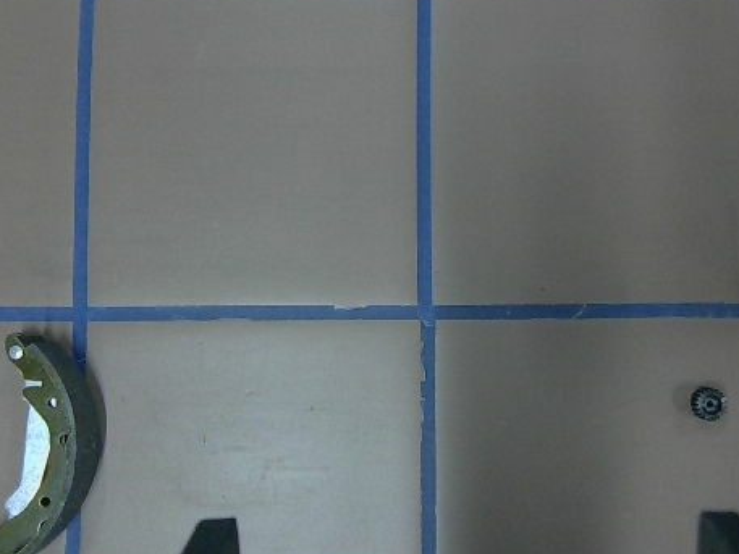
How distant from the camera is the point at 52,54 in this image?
540 mm

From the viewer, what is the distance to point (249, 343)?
51.8 centimetres

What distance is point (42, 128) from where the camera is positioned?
0.538m

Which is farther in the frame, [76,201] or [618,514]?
[76,201]

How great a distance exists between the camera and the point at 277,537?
509 mm

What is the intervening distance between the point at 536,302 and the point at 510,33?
0.188 meters

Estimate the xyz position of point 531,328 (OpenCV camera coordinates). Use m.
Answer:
(0.109, 0.035, 0.502)

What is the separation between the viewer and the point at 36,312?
20.92 inches

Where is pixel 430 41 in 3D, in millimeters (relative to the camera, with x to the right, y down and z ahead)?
(43, -164, 518)

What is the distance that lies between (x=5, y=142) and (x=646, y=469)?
49.4cm

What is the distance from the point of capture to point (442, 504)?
0.501 meters

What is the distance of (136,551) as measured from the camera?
0.517 metres

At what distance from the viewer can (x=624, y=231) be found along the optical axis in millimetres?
500

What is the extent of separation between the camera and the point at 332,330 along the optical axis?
513 mm

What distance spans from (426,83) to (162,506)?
340 mm

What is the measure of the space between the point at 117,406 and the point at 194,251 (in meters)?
0.118

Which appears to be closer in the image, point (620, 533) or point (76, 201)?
point (620, 533)

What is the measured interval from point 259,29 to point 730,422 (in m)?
0.418

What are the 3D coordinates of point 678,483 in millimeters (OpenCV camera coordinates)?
(204, 137, 489)

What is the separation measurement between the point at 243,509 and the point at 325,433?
75mm
